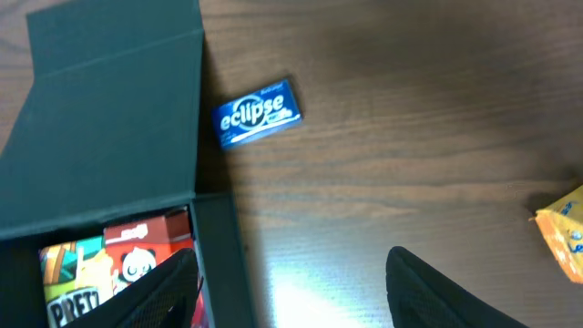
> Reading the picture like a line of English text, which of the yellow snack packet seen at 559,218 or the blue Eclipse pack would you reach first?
the blue Eclipse pack
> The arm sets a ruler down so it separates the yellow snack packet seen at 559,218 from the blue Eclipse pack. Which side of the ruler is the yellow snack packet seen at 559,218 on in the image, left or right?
right
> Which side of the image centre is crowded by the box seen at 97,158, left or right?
left
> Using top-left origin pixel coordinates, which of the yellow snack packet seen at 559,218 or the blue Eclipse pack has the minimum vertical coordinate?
the blue Eclipse pack
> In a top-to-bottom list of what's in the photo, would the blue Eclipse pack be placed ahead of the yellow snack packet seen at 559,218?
yes
